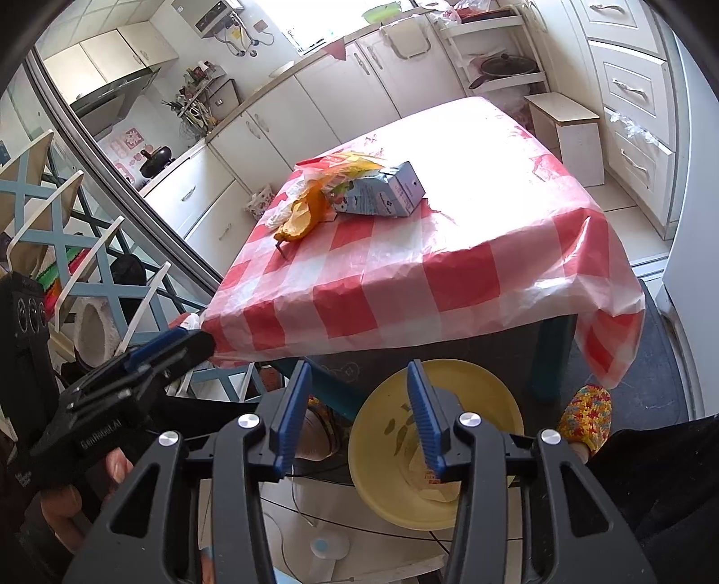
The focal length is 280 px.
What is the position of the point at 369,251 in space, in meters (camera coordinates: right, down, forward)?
(0.010, -0.047, 0.260)

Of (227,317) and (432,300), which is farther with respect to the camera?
(227,317)

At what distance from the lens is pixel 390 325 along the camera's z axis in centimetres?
24.0

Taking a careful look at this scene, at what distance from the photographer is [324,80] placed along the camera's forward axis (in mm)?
1062

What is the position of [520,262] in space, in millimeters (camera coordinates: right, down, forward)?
(119, -29, 176)

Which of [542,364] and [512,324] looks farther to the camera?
[542,364]

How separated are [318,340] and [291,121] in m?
1.473

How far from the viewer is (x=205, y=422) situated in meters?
0.372

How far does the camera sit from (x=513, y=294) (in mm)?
180

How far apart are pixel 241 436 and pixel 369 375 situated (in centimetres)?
63.1

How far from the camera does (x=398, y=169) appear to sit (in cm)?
24.6

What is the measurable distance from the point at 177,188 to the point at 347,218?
1391mm

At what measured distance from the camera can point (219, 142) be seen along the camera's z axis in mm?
1364

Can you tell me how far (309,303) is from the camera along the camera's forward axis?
0.864 ft

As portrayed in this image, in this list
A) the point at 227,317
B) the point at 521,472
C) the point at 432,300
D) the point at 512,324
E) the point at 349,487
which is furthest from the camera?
the point at 349,487

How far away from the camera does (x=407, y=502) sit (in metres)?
0.315

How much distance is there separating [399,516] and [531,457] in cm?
27.1
